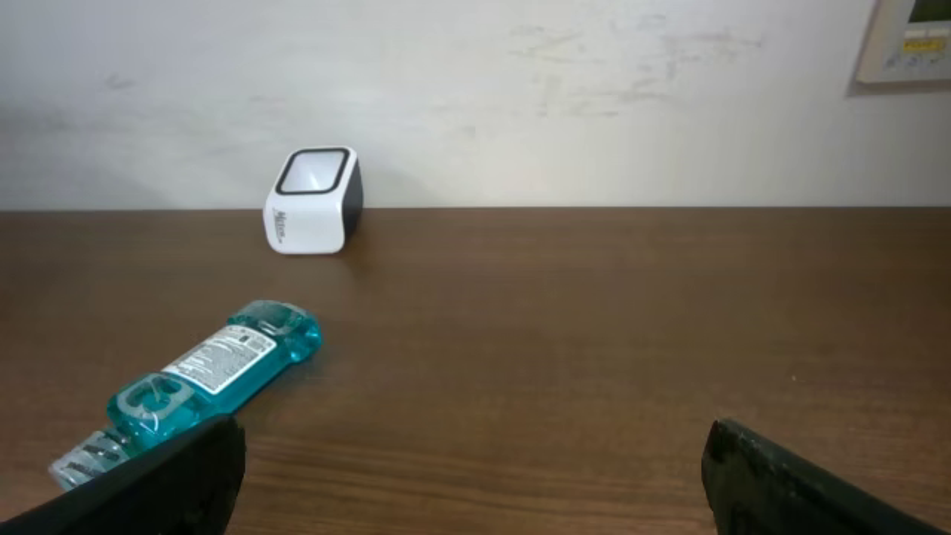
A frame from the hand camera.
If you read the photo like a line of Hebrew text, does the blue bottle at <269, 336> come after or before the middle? After.
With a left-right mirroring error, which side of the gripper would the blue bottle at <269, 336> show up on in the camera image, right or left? Right.
